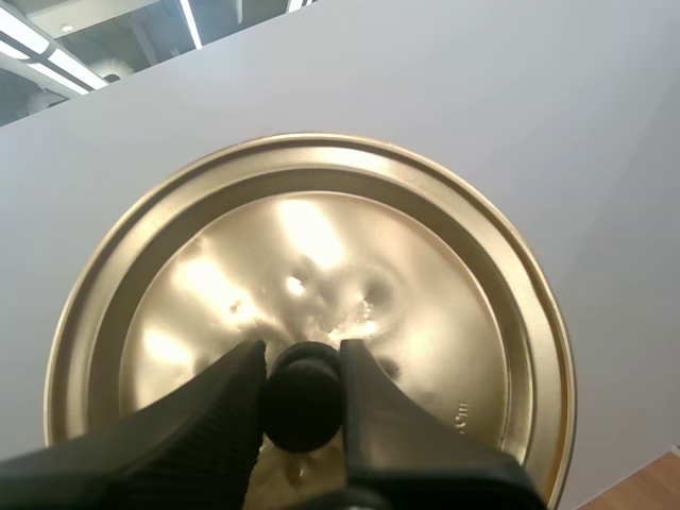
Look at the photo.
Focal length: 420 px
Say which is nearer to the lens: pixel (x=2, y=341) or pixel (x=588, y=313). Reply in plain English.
Comparing pixel (x=2, y=341) and pixel (x=588, y=313), the smaller distance from the camera belongs to pixel (x=2, y=341).
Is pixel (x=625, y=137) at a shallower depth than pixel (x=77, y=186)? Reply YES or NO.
NO.
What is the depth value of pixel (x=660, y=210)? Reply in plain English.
Seen from the camera, pixel (x=660, y=210) lies at a depth of 57.0 centimetres.
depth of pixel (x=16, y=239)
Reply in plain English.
Looking through the camera, pixel (x=16, y=239) is about 40.6 centimetres away.
